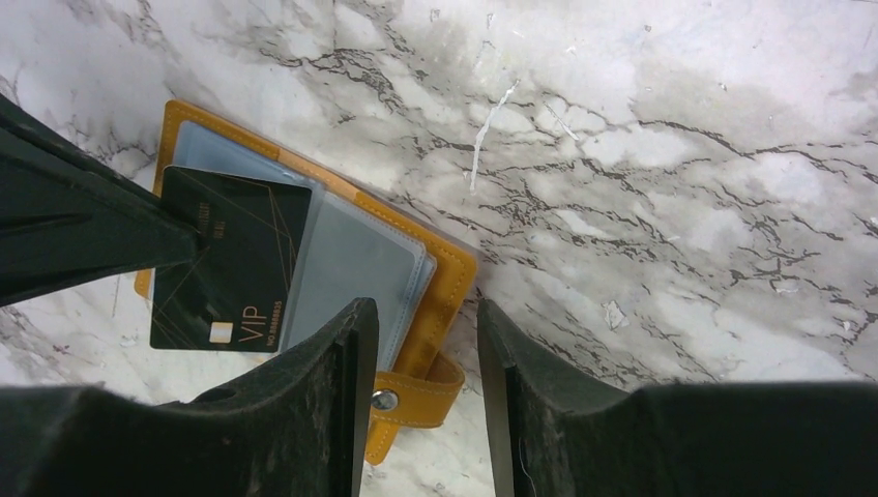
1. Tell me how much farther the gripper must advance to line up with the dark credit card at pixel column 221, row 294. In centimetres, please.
2.6 cm.
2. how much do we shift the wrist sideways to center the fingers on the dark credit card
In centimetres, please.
8.8 cm to the left.
